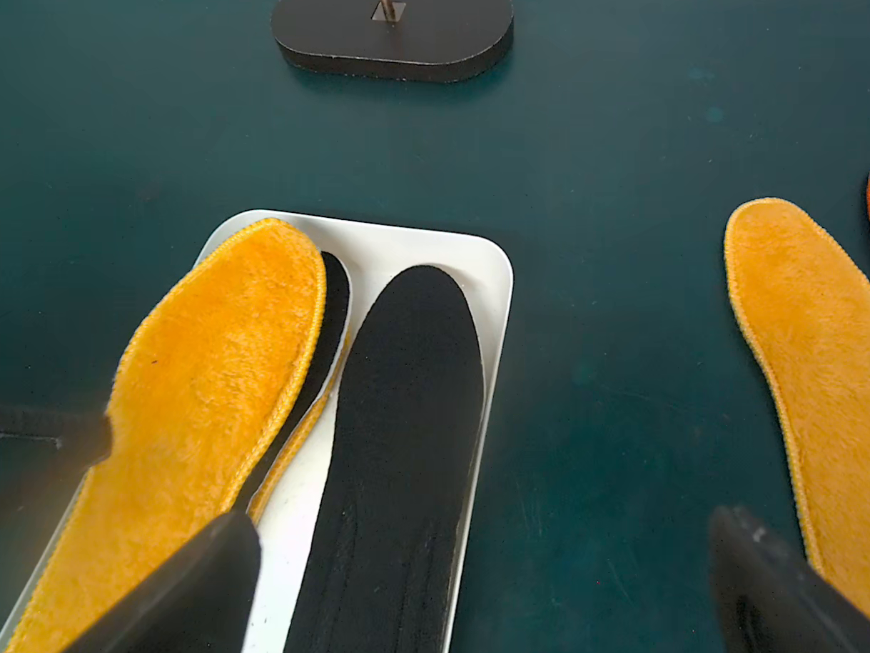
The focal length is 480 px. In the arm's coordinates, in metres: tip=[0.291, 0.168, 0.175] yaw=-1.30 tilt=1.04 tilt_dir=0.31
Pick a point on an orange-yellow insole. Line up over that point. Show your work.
Orange-yellow insole: pixel (810, 316)
Spot straight below the gripper: (499, 588)
Error right in the image: about 0.187 m
Error up in the image: about 0.127 m
Image right, in the arm's axes = (cos(yaw), sin(yaw)) = (cos(-1.30), sin(-1.30)) = (0.267, -0.964)
Image up, in the arm's axes = (-sin(yaw), cos(yaw)) = (0.964, 0.267)
Move = error right * image right + error up * image up = 0.187 * (0.267, -0.964) + 0.127 * (0.964, 0.267) = (0.172, -0.146) m
Target = tip + move = (0.291, 0.168) + (0.172, -0.146) = (0.463, 0.022) m
Length of the move = sqrt(0.172^2 + (-0.146)^2) = 0.226 m
Already lined up (within 0.02 m)? 0.226 >= 0.02, so no
